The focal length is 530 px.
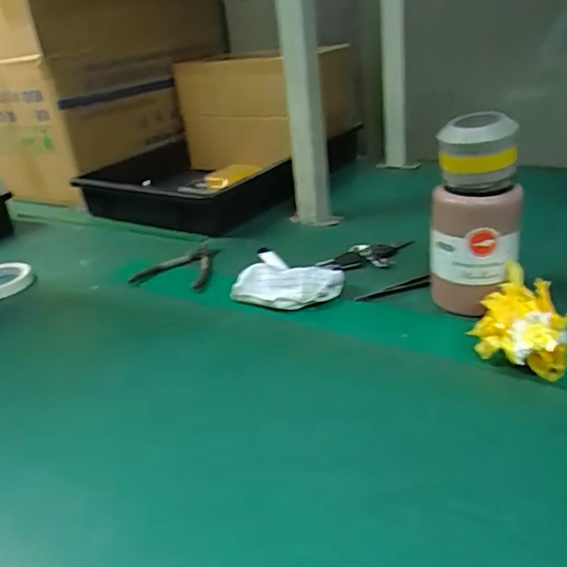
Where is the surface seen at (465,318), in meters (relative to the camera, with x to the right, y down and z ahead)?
(0.203, 0.039, 0.588)

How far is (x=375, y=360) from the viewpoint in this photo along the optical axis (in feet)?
1.69

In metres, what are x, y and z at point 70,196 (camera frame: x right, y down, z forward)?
(-0.420, -0.172, 1.041)

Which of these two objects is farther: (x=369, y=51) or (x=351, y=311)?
(x=369, y=51)

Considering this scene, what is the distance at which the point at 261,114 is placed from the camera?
1.06 meters

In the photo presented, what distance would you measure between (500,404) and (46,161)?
0.91 m

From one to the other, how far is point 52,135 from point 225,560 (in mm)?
872

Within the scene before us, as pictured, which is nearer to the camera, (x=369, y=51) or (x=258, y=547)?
(x=258, y=547)

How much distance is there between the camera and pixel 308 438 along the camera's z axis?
444mm

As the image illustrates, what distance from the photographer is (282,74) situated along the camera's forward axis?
101.5 centimetres

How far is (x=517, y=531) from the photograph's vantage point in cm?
34.4

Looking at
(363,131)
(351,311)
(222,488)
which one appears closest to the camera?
(222,488)

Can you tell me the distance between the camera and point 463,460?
39.4cm

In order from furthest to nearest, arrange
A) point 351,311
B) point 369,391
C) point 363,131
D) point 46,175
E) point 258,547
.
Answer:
point 363,131 > point 46,175 > point 351,311 > point 369,391 > point 258,547

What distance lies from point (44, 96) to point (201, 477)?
81.4cm

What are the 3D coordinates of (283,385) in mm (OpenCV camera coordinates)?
(0, 98, 506)

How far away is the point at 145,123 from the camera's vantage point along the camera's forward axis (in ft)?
3.61

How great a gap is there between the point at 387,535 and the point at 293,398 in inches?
6.25

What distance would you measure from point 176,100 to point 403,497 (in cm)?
94.5

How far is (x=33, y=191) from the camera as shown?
1076 mm

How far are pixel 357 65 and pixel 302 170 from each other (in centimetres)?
39.4

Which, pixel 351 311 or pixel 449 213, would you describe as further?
pixel 351 311

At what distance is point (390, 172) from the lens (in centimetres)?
109.9
